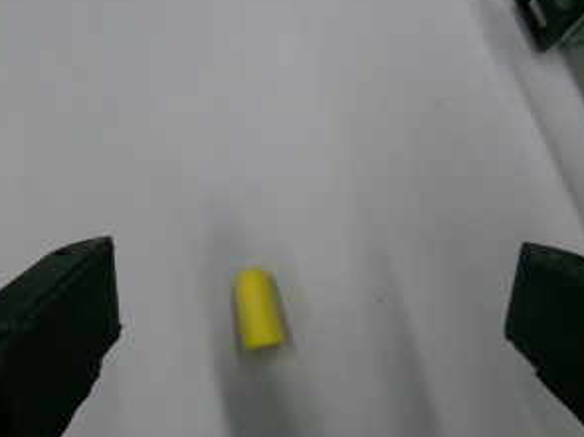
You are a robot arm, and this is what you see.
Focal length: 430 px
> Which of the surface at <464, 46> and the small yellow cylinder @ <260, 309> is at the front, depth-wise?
The small yellow cylinder @ <260, 309>
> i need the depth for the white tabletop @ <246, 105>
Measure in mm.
157mm
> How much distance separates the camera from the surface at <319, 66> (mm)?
161mm
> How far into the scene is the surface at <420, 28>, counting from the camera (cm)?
16.6cm
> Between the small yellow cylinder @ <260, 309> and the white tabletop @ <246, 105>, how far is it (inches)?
3.0in
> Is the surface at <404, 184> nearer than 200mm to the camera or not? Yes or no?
Yes
